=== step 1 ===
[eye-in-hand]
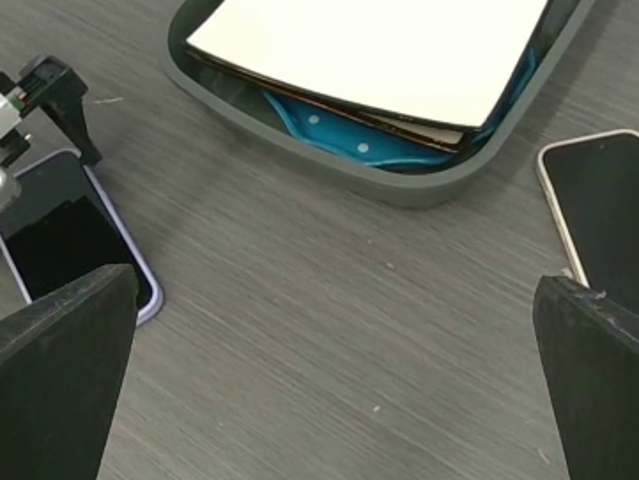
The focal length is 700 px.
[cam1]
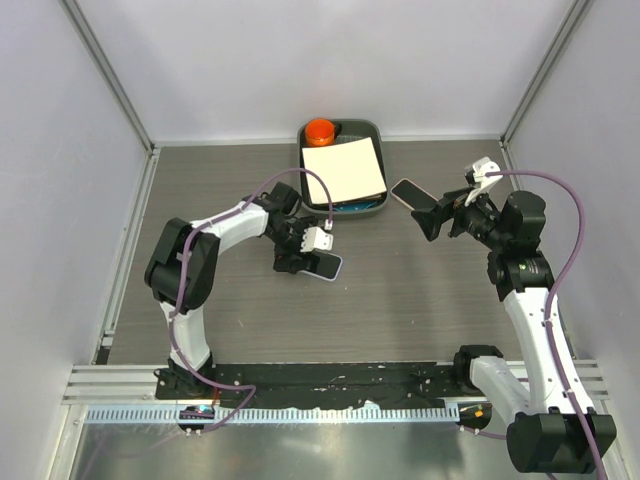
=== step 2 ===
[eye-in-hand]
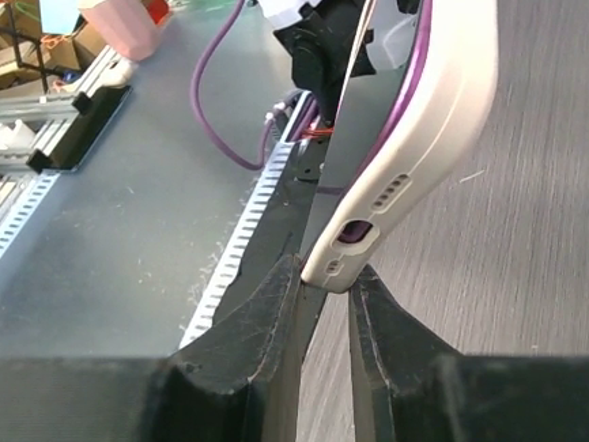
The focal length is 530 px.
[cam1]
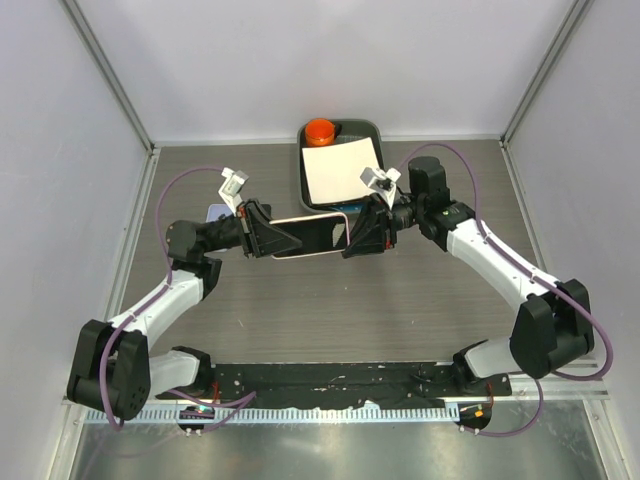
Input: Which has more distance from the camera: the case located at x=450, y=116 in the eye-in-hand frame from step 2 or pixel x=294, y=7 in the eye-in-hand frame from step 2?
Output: pixel x=294, y=7 in the eye-in-hand frame from step 2
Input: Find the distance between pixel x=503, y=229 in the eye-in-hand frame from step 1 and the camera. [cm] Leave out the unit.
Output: 44.5
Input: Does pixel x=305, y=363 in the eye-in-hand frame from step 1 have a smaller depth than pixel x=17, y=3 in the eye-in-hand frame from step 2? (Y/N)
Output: Y
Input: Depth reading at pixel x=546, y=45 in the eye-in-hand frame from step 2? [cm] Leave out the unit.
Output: 53.0
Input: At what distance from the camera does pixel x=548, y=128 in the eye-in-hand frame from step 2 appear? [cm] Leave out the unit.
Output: 46.9
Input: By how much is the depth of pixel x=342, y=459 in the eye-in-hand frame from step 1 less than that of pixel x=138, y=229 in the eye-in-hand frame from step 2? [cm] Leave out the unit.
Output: 22.9
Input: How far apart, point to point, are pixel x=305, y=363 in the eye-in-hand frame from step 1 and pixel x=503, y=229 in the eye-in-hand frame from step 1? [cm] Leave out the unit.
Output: 15.3
